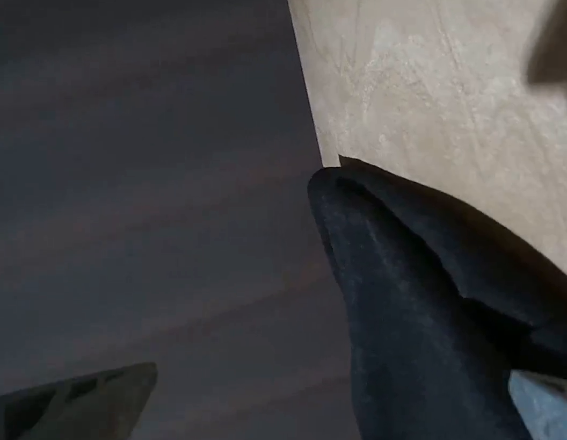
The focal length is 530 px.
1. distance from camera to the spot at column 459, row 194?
18.9 centimetres
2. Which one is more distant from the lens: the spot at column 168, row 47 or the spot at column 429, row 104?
The spot at column 168, row 47
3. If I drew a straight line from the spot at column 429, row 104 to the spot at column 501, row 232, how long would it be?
5.5 centimetres
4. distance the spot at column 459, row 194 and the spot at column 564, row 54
8.0 centimetres
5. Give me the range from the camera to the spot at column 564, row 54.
11.5 centimetres
